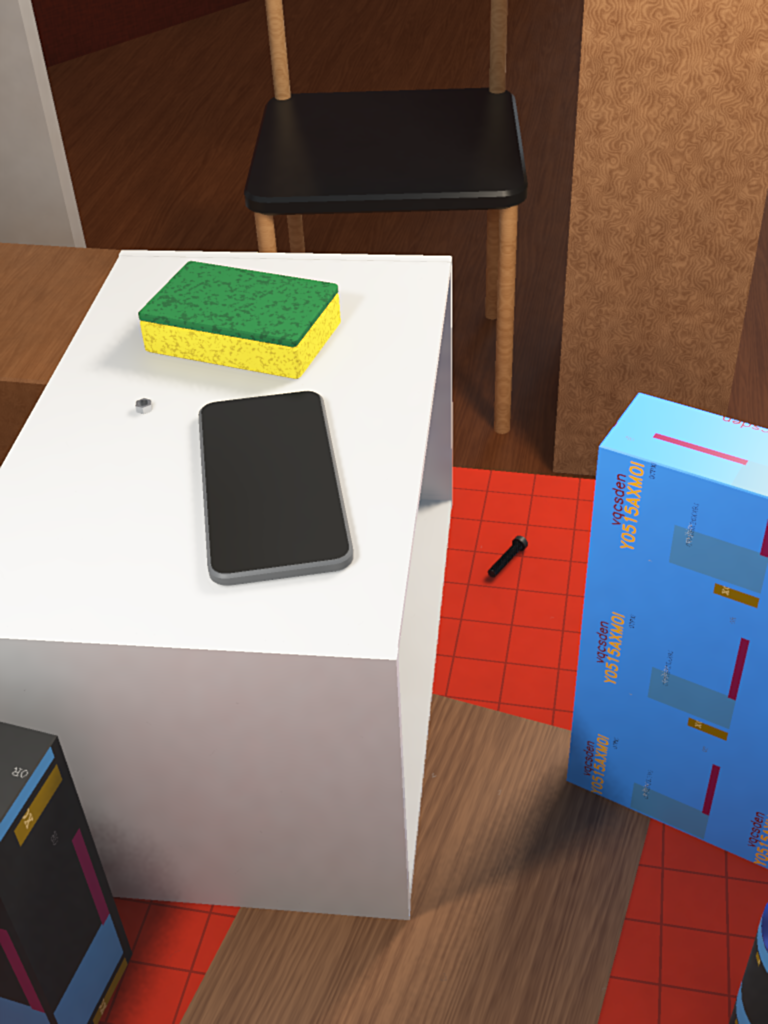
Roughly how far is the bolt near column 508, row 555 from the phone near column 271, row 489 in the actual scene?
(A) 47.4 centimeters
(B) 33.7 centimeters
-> B
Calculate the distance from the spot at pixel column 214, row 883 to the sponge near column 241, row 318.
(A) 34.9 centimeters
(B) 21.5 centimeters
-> A
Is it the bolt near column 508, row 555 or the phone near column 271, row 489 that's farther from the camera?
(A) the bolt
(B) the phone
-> A
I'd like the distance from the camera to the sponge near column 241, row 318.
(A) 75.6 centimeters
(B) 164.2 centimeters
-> A
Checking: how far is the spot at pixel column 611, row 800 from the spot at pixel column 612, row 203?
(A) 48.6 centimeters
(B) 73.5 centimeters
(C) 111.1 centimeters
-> C
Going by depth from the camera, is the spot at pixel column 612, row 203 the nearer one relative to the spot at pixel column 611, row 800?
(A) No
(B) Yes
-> A
